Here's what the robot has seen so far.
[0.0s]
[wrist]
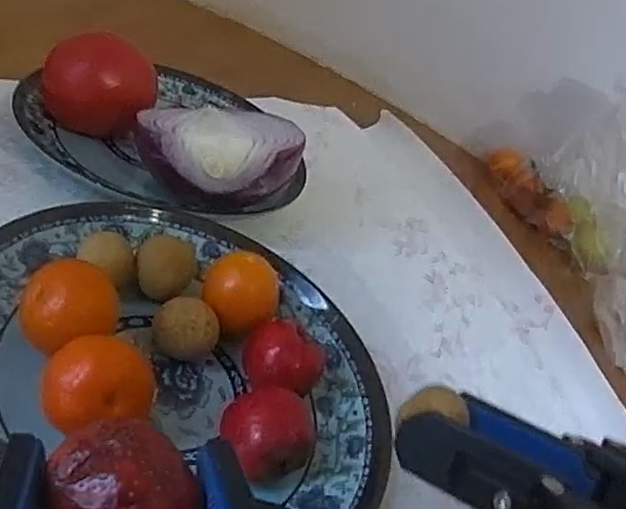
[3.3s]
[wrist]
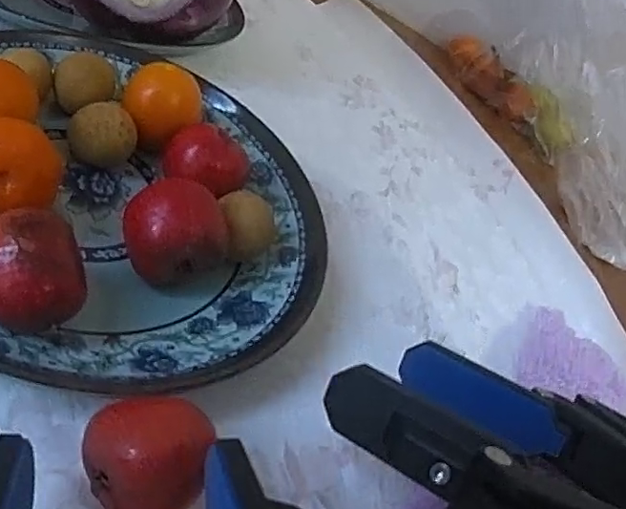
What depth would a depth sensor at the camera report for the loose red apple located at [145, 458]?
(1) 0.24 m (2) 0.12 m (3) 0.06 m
(2)

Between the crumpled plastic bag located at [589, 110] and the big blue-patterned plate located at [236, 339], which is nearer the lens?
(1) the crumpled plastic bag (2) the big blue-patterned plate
(2)

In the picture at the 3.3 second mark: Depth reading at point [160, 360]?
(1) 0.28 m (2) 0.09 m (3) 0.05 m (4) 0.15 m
(4)

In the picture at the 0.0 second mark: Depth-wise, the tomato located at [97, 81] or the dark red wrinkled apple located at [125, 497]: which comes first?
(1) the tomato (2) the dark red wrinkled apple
(2)

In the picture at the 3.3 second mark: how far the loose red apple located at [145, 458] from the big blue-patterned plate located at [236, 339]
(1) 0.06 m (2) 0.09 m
(1)

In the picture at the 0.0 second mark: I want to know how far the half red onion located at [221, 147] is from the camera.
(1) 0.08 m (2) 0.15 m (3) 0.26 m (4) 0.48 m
(3)

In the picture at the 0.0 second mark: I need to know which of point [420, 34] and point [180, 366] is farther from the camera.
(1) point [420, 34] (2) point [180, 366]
(1)

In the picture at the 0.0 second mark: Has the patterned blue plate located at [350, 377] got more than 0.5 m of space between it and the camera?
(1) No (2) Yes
(1)

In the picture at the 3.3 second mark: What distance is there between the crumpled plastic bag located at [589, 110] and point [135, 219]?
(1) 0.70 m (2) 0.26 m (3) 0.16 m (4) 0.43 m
(4)

